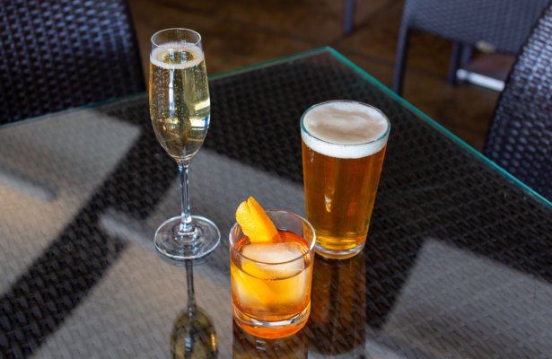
Please tell me whether the spot at column 44, row 146 or the champagne flute is farther from the camera. -> The spot at column 44, row 146
Please tell me whether the spot at column 34, row 208 or the orange slice garnish is farther from the camera. -> The spot at column 34, row 208
How far is it from the pint glass at pixel column 342, row 172 over to the champagne flute at pixel column 181, row 133? Report lengths in inches. -> 6.7 inches
Which one's further back, the spot at column 51, row 216 or the ice cube? -> The spot at column 51, row 216
What's the depth of the pint glass in this frame? Report lengths in inches. -> 43.7 inches
If I drew a straight line from the spot at column 51, row 216 to the ice cube at pixel column 274, row 259, how long would it be? Report lengths in inches. -> 11.9 inches
Give me the depth of the spot at column 344, row 106. Report lengths in inches. -> 45.8 inches
